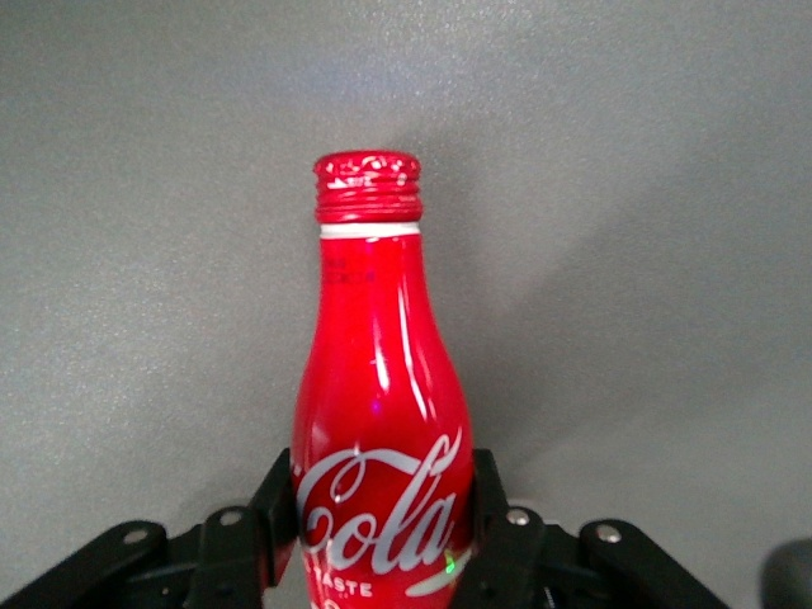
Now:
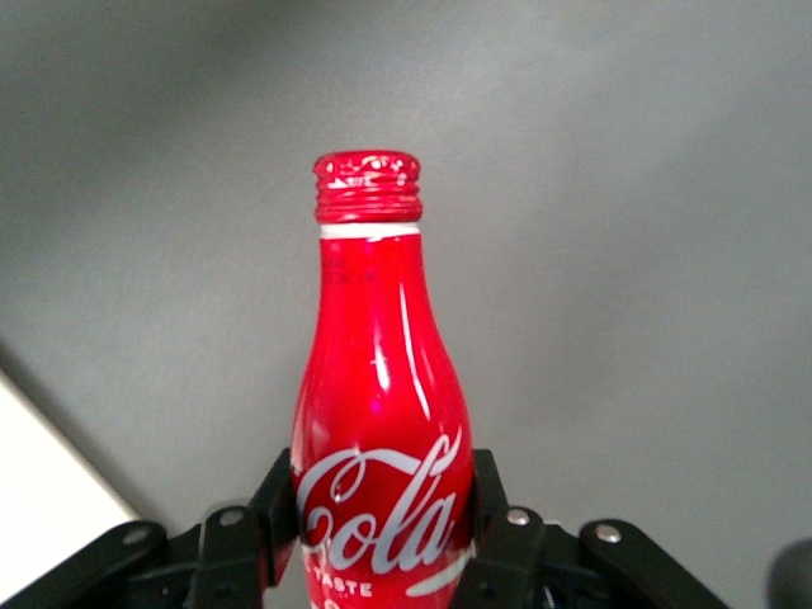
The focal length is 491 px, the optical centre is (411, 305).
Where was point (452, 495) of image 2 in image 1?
moved
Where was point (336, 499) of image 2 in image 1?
moved
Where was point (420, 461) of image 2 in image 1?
moved
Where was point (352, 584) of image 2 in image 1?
moved
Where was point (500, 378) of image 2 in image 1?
[703, 422]
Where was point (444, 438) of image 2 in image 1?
moved
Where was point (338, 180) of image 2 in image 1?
moved
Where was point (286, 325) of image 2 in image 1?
[273, 324]
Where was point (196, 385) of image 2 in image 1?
[100, 445]
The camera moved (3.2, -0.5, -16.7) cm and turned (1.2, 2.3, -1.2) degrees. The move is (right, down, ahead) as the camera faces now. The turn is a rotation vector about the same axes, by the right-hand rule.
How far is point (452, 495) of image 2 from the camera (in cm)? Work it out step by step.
Match in image 1: it moved, so can't triangulate
Depth ≈ 12.0 cm
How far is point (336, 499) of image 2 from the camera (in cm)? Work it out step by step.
Match in image 1: it moved, so can't triangulate
Depth ≈ 11.5 cm
